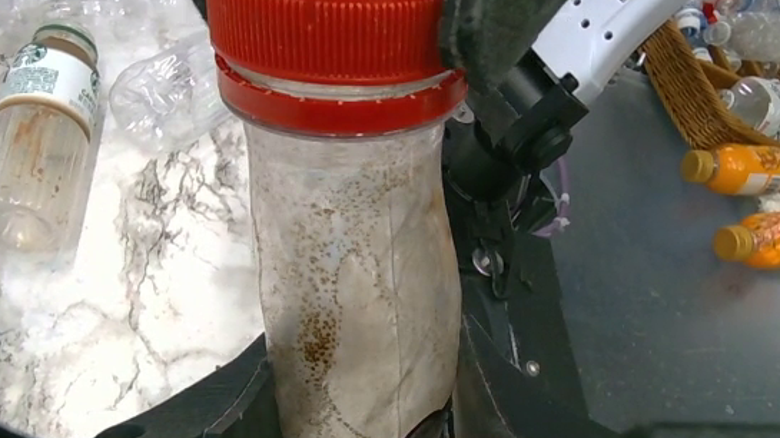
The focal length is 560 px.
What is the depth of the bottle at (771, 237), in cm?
64.3
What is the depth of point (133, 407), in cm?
32.1
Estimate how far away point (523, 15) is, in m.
0.075
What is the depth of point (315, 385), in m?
0.107
